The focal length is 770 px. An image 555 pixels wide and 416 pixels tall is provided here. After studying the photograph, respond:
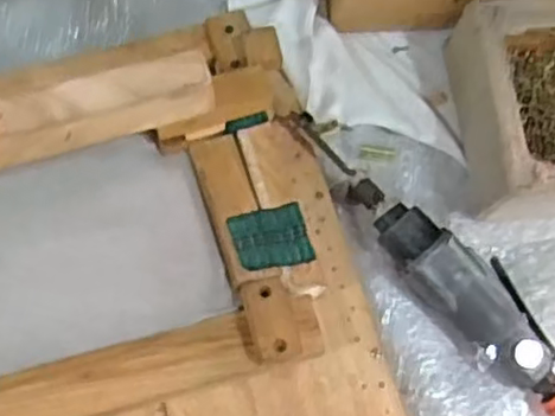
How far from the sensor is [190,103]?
0.558m

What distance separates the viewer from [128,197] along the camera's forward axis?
57.1 cm

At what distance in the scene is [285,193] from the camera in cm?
59.1

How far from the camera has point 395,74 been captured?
0.695m

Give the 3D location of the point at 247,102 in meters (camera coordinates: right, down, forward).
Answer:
(-0.024, -0.080, 0.595)

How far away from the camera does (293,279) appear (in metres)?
0.571

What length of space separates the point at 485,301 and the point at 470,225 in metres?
0.069

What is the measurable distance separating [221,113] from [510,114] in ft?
0.727

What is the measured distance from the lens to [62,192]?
556mm

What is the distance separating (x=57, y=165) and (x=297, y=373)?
243 mm

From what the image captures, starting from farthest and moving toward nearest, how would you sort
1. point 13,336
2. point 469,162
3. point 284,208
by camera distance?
point 469,162 > point 284,208 > point 13,336

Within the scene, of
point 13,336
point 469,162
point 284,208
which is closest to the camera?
point 13,336

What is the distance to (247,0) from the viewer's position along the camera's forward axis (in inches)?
27.31

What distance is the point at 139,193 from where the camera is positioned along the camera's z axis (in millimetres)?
575

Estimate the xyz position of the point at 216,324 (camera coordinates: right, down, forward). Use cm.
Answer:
(-4.6, 8.7, 56.8)

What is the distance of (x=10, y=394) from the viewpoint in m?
0.529

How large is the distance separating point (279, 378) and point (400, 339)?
0.106 meters

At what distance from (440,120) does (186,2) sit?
25.1 centimetres

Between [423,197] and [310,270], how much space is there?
0.471 feet

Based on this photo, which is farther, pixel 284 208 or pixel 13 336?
pixel 284 208

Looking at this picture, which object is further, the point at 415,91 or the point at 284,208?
the point at 415,91

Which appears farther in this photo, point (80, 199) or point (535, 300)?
point (535, 300)

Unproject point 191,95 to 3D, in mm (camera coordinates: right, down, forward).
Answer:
(-62, -80, 552)
